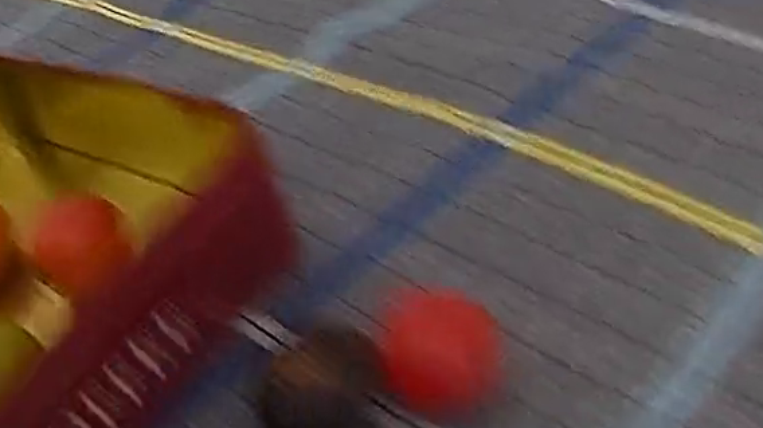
<question>would the red tomato @ column 441, row 349 travel farther from the camera or closer to it on its way to the tray @ column 23, row 132?</question>
<answer>farther</answer>
<question>Which way must the red tomato @ column 441, row 349 move to reach the tray @ column 23, row 132, left or right?</question>
<answer>left</answer>
<question>Looking at this image, is the red tomato @ column 441, row 349 narrow enough for a gripper whose fingers open to 1.8 centimetres? Answer yes or no.</question>
<answer>no</answer>
<question>Compared to the tray @ column 23, row 132, is the red tomato @ column 441, row 349 down or up on screen?</question>
<answer>down</answer>
